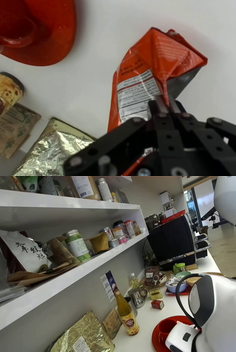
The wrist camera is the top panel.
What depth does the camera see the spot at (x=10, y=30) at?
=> Approximately 23.8 cm.
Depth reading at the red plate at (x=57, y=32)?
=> Roughly 25.4 cm from the viewpoint.
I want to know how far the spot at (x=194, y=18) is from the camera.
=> The spot at (x=194, y=18) sits about 18.0 cm away.
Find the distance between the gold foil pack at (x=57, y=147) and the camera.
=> About 44.6 cm.
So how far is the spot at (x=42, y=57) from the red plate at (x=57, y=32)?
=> approx 6.7 cm
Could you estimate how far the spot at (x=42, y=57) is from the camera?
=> It's roughly 30.0 cm from the lens.
